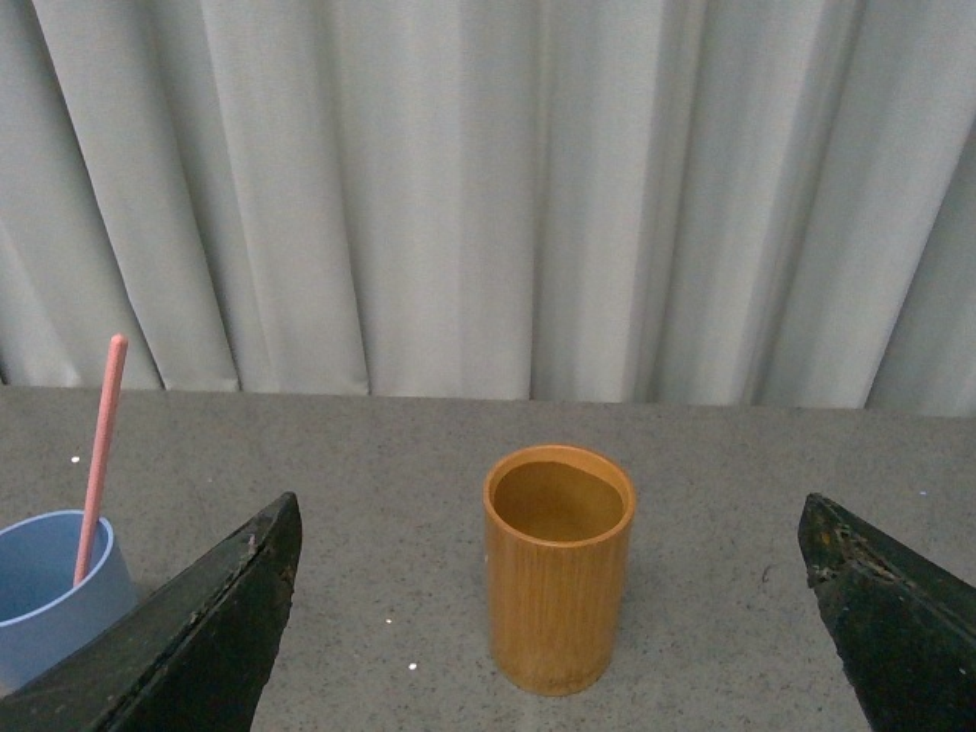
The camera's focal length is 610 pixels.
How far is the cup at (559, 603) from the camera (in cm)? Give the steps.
Real size: about 14.8 cm
Edges: (559, 446), (559, 694)
Size in pixels = 694 - 446 = 248 px
Distance from the camera = focal length * real size / size in pixels = 610 * 14.8 / 248 = 36.4 cm
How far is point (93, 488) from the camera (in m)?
0.331
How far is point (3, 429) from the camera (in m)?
0.595
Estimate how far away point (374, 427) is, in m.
0.595
